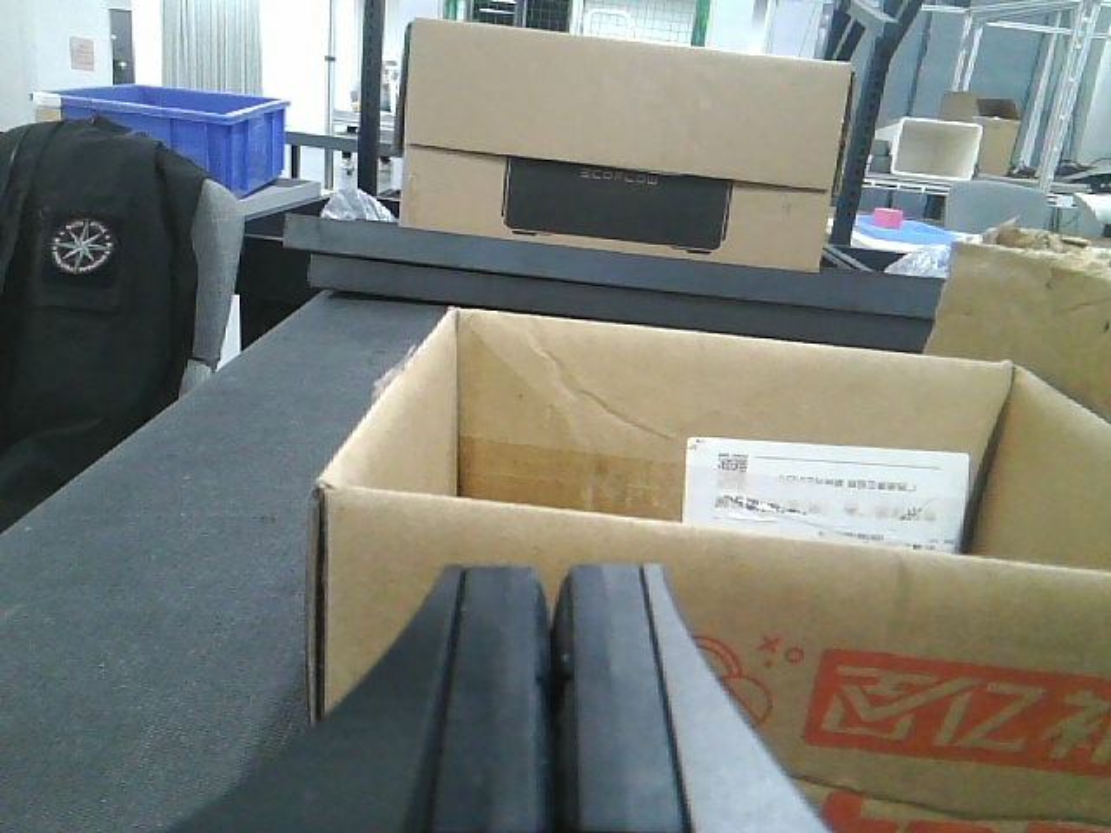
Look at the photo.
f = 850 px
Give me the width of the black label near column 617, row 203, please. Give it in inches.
3
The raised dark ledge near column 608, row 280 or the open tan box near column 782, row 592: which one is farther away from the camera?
raised dark ledge
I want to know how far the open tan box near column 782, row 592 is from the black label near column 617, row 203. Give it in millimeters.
810
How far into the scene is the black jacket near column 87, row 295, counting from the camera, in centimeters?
104
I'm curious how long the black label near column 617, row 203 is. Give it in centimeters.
25
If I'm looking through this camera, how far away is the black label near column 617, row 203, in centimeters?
96
